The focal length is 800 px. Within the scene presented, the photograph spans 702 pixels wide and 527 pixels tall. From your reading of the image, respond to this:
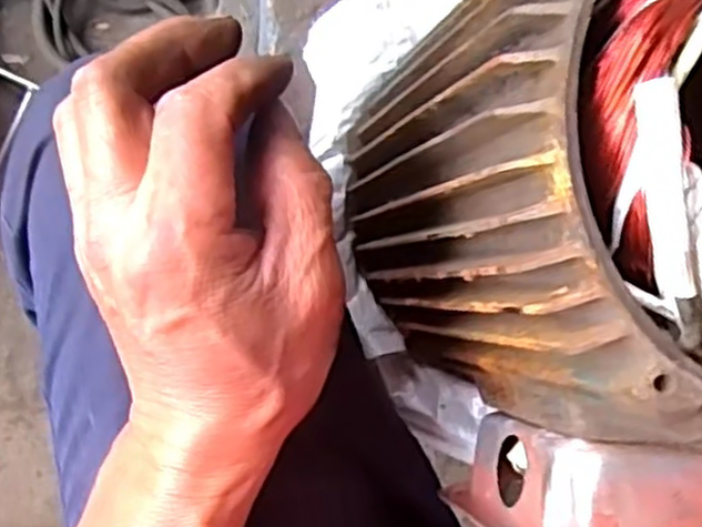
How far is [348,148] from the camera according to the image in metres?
0.390

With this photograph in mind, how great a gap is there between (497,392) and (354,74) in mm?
168

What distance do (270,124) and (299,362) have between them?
7.3cm

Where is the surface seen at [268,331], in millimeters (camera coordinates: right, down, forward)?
(-24, 20, 226)

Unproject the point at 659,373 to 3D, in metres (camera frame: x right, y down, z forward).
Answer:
(0.079, 0.029, 0.221)

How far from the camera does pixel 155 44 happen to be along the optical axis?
23.1cm

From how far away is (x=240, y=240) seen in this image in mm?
223

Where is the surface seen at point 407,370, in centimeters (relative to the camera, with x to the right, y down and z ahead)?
(2.6, 5.3, 40.0)

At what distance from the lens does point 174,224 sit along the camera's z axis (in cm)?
21.0

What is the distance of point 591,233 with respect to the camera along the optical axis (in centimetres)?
21.2

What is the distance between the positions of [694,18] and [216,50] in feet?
0.425

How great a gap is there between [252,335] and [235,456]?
0.047 metres

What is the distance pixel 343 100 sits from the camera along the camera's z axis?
0.395 metres

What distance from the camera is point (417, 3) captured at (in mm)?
416

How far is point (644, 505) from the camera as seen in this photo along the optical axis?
0.276 meters

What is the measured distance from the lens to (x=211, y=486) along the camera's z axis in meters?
0.243
